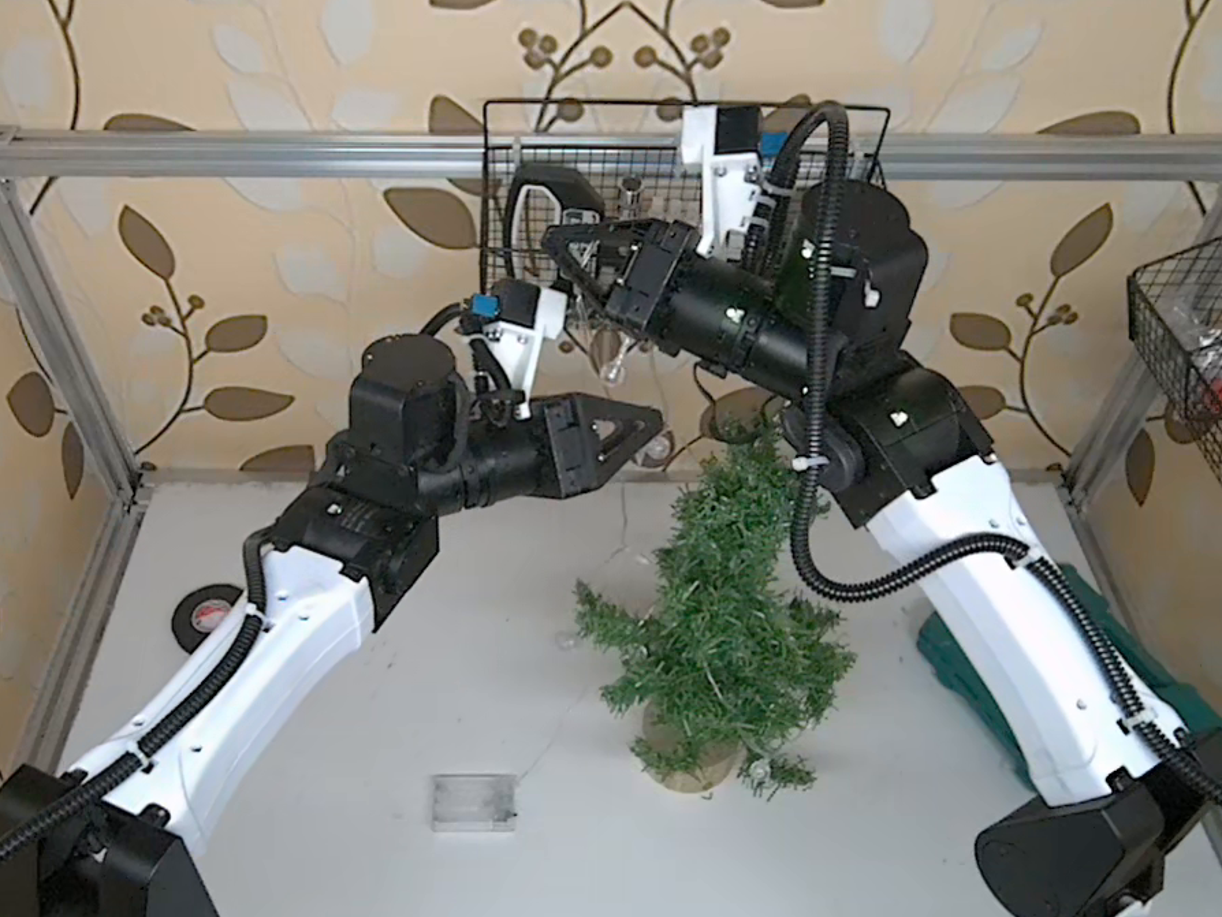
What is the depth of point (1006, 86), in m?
0.91
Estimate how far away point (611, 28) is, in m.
0.86
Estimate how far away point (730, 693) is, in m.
0.78
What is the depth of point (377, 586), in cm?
58.3
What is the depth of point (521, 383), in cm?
66.7
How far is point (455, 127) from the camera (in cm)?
93.2
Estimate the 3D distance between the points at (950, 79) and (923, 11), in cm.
6.8
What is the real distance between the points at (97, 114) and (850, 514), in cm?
79.5
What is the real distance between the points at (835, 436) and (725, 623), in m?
0.21
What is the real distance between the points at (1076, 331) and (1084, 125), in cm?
23.9
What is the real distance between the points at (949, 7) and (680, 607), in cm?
58.1
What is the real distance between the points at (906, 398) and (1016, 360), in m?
0.70
